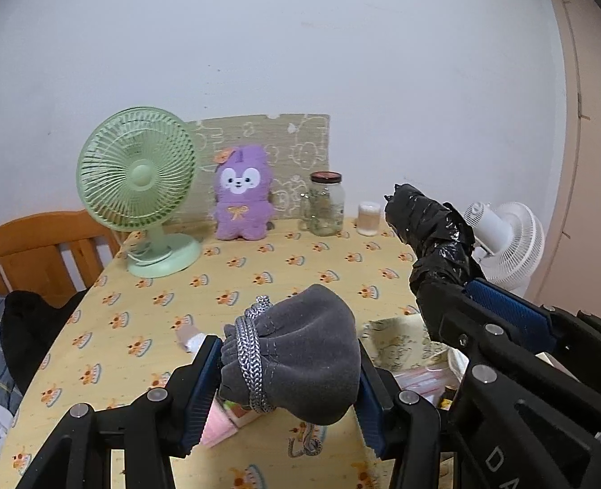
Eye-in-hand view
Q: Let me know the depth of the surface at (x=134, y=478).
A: 3.6 cm.
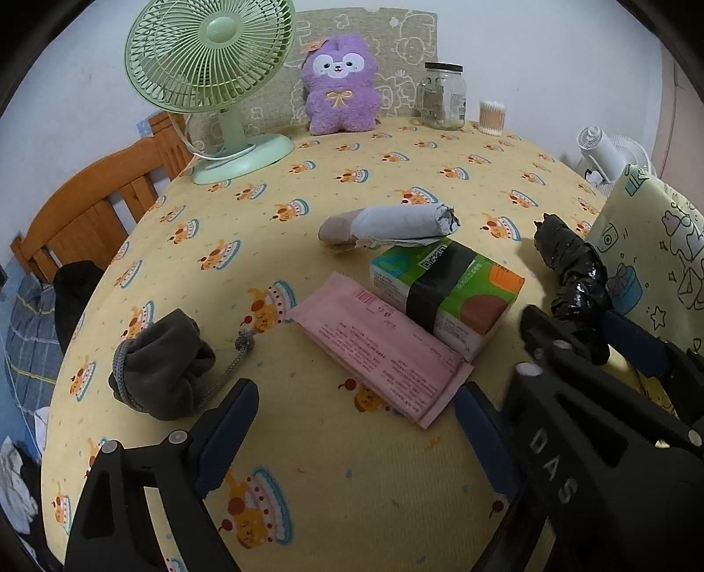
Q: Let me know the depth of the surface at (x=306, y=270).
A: 17.8 cm.
